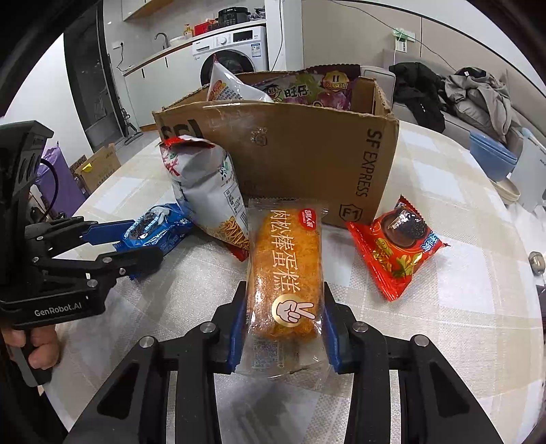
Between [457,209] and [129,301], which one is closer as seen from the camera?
[129,301]

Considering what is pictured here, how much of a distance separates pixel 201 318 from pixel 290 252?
0.08 metres

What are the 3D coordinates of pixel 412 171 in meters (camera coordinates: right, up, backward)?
(0.176, 0.086, -0.228)

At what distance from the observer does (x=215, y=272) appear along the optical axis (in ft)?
0.49

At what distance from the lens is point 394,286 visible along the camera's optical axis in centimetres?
12.4

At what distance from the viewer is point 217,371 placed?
6.4 centimetres

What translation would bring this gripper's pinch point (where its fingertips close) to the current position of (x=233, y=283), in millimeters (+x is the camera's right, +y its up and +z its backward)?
(-34, 3, -15)

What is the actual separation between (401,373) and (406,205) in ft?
0.44

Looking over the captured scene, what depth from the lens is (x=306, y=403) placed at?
90 millimetres

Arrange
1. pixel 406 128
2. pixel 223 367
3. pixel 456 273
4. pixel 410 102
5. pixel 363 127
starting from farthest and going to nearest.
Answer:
pixel 410 102, pixel 406 128, pixel 456 273, pixel 363 127, pixel 223 367

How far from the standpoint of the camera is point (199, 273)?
15.0 cm

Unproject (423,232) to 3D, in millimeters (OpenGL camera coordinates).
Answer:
(108, 3, -131)

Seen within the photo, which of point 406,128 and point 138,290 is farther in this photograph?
point 406,128

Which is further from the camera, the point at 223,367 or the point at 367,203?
the point at 367,203

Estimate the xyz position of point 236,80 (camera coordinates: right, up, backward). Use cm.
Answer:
(-3.2, 11.6, -12.1)

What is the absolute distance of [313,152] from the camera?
12.4 centimetres

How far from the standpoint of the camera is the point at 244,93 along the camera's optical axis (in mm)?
126

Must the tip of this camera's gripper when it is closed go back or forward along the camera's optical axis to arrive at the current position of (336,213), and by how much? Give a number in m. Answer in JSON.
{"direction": "forward", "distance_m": 0.030}

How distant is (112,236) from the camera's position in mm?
151

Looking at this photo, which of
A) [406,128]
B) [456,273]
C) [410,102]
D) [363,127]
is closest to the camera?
[363,127]

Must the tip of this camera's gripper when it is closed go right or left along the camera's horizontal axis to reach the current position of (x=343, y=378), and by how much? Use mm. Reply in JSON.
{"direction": "right", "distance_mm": 36}

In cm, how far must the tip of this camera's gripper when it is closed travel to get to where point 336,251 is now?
5.6

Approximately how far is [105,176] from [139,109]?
173.5 centimetres

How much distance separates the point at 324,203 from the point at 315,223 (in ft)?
0.09

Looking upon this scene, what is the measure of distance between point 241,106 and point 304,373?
0.17 metres

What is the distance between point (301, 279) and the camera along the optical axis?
103 mm

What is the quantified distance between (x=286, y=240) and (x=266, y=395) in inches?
3.66
